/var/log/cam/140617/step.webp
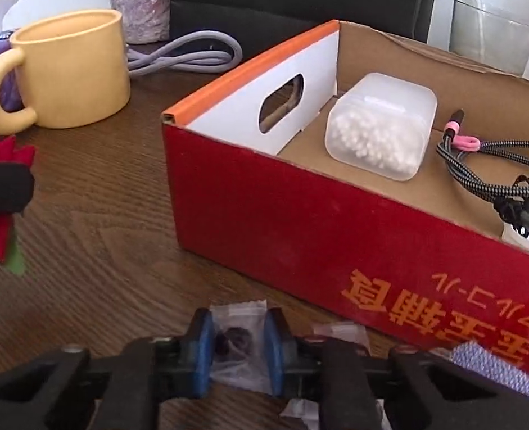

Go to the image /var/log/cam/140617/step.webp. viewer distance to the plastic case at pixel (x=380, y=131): 25.1 cm.
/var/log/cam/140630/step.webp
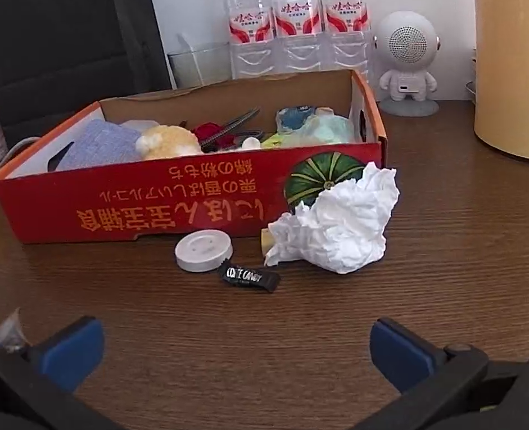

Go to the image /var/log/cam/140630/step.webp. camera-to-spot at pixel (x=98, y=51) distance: 47.6 cm.
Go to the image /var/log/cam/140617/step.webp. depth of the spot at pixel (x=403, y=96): 27.2 cm.
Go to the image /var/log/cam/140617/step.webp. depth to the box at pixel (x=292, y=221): 15.6 cm.
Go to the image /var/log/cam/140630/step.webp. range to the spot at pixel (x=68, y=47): 47.8 cm.
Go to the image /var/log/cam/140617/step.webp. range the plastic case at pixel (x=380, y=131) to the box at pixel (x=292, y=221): 12.6 cm.
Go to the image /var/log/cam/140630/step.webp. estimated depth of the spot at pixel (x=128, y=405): 19.2 cm.
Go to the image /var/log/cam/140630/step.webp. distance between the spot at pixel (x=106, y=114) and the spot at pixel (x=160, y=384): 40.5 cm.
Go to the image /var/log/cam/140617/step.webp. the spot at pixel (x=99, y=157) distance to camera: 26.9 cm.
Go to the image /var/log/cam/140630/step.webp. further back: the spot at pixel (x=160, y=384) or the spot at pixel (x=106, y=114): The spot at pixel (x=106, y=114).
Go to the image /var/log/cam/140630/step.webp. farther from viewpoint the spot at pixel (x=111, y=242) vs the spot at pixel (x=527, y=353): The spot at pixel (x=111, y=242).
